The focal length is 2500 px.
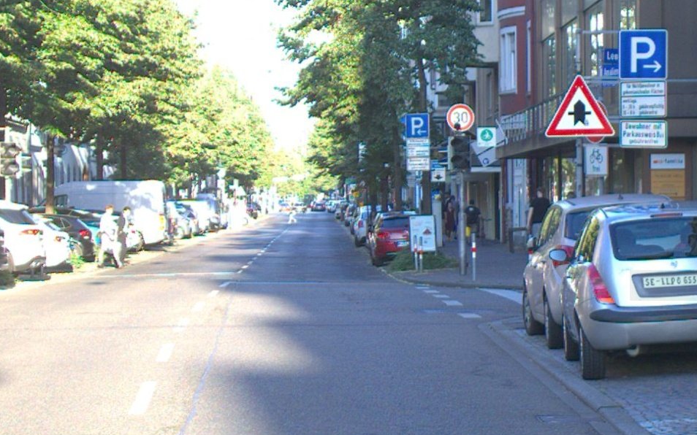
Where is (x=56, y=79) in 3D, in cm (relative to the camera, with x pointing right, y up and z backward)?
(-789, 370, -6762)

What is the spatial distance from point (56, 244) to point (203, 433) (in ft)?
119

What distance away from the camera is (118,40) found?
223 ft

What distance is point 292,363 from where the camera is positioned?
80.9ft

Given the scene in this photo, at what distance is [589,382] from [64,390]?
186 inches

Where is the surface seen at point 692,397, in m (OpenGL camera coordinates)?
(2.77, -1.44, -20.18)

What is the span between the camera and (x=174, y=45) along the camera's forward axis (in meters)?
76.0

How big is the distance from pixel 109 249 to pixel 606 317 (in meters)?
48.6

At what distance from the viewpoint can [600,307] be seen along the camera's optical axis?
22.1 metres

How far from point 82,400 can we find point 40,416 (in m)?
1.25

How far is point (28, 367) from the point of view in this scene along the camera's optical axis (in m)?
23.8

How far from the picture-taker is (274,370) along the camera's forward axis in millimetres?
23478

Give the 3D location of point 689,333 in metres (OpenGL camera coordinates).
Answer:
(2.95, -1.00, -21.70)

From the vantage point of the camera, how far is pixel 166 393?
20510mm

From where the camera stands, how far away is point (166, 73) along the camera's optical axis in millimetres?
77143

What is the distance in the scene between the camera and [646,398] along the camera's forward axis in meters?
20.3
